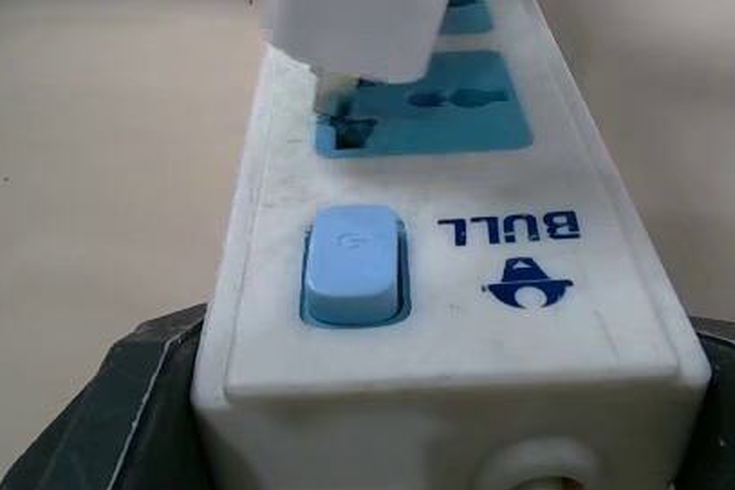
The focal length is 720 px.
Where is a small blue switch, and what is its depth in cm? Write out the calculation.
Position in the image: (353, 266)
Edges: (306, 264), (398, 264)
Apparent size = 398 − 306 = 92 px
True size ≈ 1.0 cm
Depth = focal length × true size / apparent size = 720 × 1.0 / 92 = 7.8 cm
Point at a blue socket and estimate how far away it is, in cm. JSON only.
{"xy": [425, 118], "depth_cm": 10.7}
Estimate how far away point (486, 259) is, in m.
0.08
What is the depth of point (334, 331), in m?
0.08
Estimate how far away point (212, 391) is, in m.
0.07
